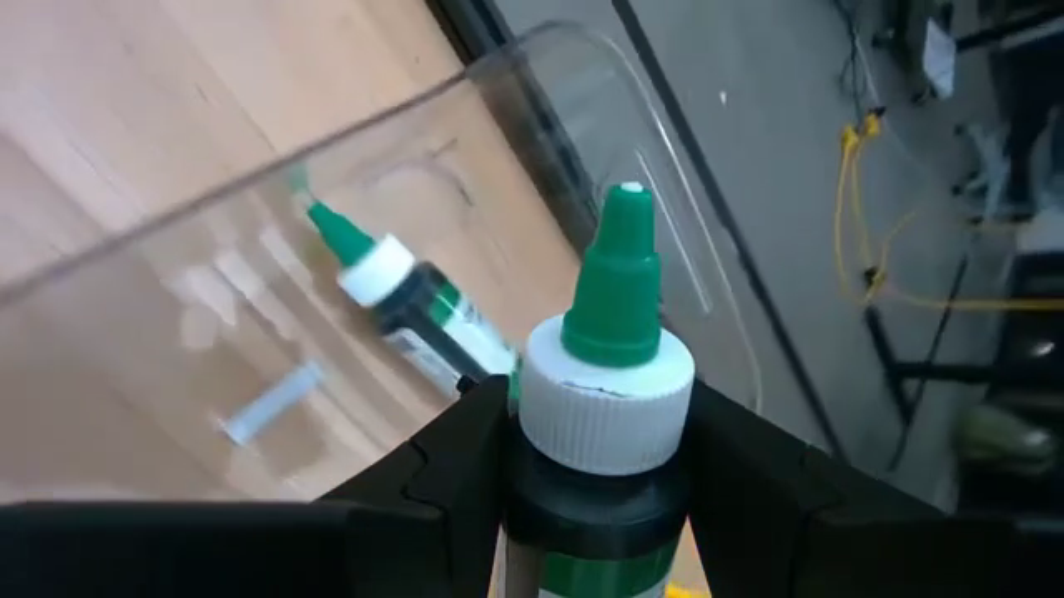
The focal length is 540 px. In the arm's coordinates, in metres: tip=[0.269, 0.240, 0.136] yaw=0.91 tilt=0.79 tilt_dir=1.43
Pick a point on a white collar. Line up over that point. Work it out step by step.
White collar: at (607, 407)
Going straight down, the gripper lands at: (329, 355)
Error right in the picture ≈ -0.022 m (measured in the arm's xy plane; from this camera angle, the point appears right of the landing spot)
Error up in the picture ≈ 0.004 m
Picture right, in the arm's axes = (cos(yaw), sin(yaw)) = (cos(0.91), sin(0.91)) = (0.614, 0.790)
Picture up, in the arm's axes = (-sin(yaw), cos(yaw)) = (-0.790, 0.614)
Move = error right × picture right + error up × picture up = -0.022 × (0.614, 0.790) + 0.004 × (-0.790, 0.614) = (-0.017, -0.015) m
Goal = tip + move = (0.269, 0.240) + (-0.017, -0.015) = (0.252, 0.225) m
Distance to move = √((-0.017)² + (-0.015)²) = 0.023 m
Lined up before moving (within 0.02 m)? 0.023 ≥ 0.02, so no
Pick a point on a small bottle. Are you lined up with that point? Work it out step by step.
Small bottle: at (607, 374)
Going straight down, the gripper lands at: (329, 355)
Error right in the picture ≈ -0.020 m (measured in the arm's xy plane; from this camera angle, the point appears right of the landing spot)
Error up in the picture ≈ 0.008 m (measured in the arm's xy plane; from this camera angle, the point appears below the landing spot)
Picture right, in the arm's axes = (cos(yaw), sin(yaw)) = (cos(0.91), sin(0.91)) = (0.614, 0.790)
Picture up, in the arm's axes = (-sin(yaw), cos(yaw)) = (-0.790, 0.614)
Move = error right × picture right + error up × picture up = -0.020 × (0.614, 0.790) + 0.008 × (-0.790, 0.614) = (-0.019, -0.011) m
Goal = tip + move = (0.269, 0.240) + (-0.019, -0.011) = (0.250, 0.229) m
Distance to move = √((-0.019)² + (-0.011)²) = 0.022 m
Lined up (within 0.02 m)? 0.022 ≥ 0.02, so no
